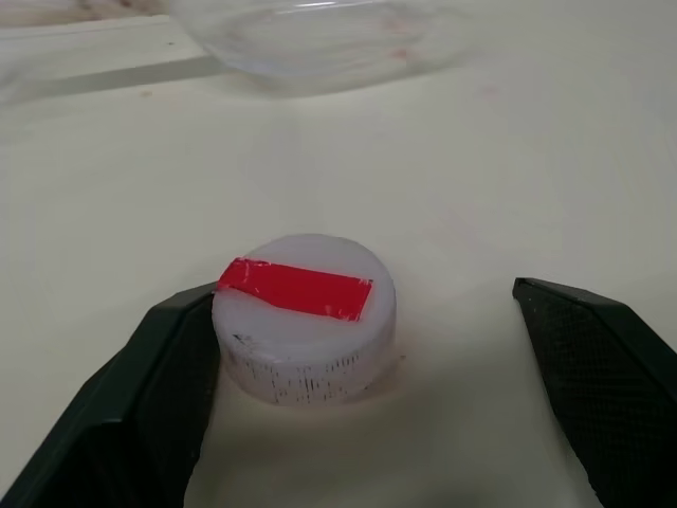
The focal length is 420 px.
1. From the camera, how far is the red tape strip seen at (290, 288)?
about 82 mm
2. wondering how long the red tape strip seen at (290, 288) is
about 29 mm
